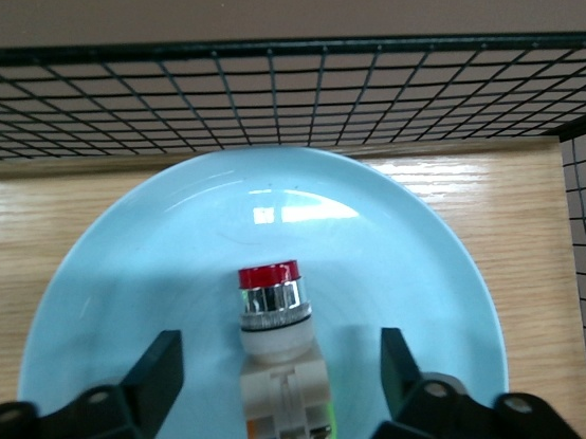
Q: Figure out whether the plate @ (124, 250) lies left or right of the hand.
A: left
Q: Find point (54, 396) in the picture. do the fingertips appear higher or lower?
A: higher
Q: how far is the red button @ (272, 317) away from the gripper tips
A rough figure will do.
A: 2 centimetres
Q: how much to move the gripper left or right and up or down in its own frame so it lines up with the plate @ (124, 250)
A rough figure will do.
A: 7 centimetres to the left, then 4 centimetres up
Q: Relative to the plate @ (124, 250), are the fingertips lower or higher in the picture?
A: lower
